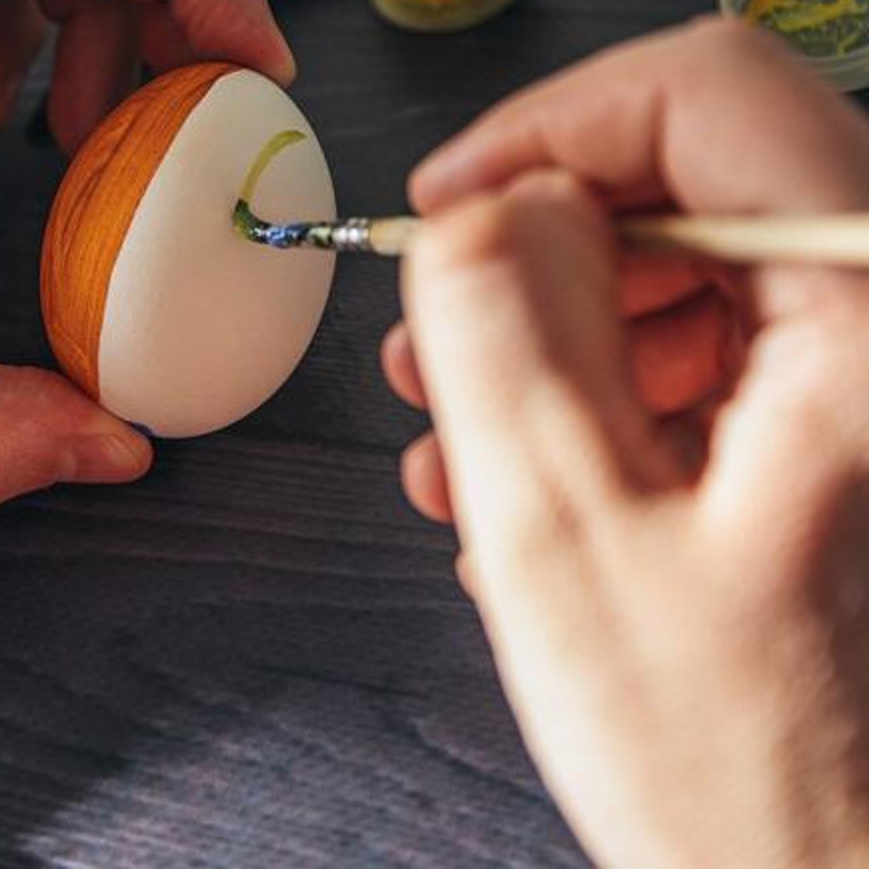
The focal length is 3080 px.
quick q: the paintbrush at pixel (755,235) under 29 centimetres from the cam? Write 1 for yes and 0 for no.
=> 0
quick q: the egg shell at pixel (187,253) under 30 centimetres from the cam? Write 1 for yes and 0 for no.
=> 0
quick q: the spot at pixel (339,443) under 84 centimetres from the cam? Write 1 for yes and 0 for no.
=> 1
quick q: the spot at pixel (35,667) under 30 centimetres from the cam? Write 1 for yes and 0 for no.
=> 0
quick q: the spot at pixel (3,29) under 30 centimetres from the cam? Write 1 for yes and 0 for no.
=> 0
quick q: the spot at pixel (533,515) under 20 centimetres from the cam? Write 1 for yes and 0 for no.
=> 0
